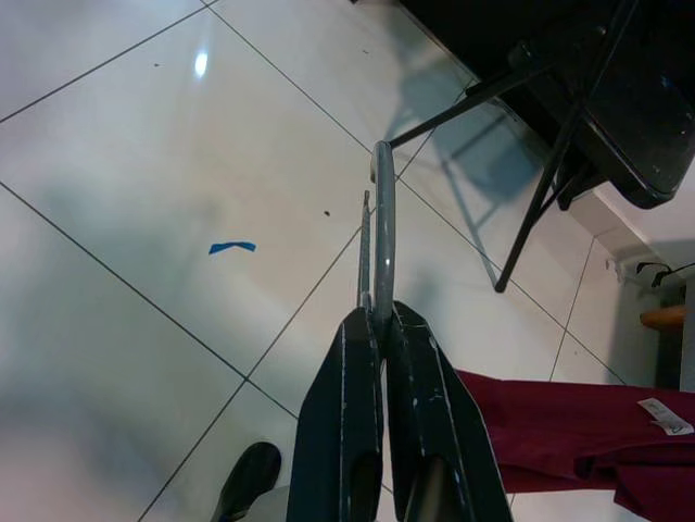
Query: Which is nearest the camera out of the point at 470,302 and the point at 148,175?
Result: The point at 148,175 is nearer the lens.
Query: Depth check: is the point at 449,270 in front of the point at 611,230 from the camera's point of view? (yes/no)
Result: Yes
Query: Estimate the camera's range to the point at 348,32.
Result: The camera is 110.4 cm from the point at 348,32.
Query: How far is the point at 665,92 from me, looking through this camera?
Result: It's 86.0 cm away.
Query: What's the as-the-crow-flies distance from the point at 348,32 to the point at 611,230?
Result: Just about 87.0 cm.
Query: Is the point at 454,200 more than 46 cm from where the picture was taken? (yes/no)
Result: Yes
Query: How much distance lies between the point at 148,175 and the point at 470,302, point to point?
Result: ~70.0 cm
